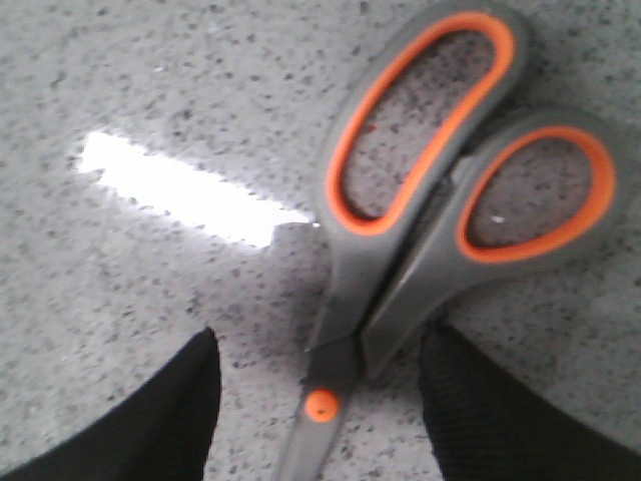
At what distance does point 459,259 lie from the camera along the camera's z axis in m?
0.137

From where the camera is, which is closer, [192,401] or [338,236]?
[192,401]

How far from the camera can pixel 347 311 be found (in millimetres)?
146

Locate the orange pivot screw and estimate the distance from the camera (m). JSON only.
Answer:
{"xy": [321, 405], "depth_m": 0.146}

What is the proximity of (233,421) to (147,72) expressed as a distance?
0.113 meters

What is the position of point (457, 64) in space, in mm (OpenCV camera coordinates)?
(36, -45, 135)

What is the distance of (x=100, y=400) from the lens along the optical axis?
0.166 meters

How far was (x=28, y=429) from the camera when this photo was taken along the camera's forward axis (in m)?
0.170

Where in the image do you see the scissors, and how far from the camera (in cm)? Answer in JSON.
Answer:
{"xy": [401, 219], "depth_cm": 13.6}

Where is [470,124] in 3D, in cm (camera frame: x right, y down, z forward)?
(3.9, -2.8, 13.1)

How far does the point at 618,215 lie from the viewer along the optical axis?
13.4cm

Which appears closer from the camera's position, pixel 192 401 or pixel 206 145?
pixel 192 401

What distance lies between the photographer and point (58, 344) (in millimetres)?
164

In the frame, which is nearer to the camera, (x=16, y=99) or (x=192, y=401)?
(x=192, y=401)

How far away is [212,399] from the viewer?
104 millimetres

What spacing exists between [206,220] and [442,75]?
0.081 metres

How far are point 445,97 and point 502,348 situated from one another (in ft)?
0.251

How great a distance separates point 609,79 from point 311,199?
88mm

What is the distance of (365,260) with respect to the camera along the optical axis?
141mm
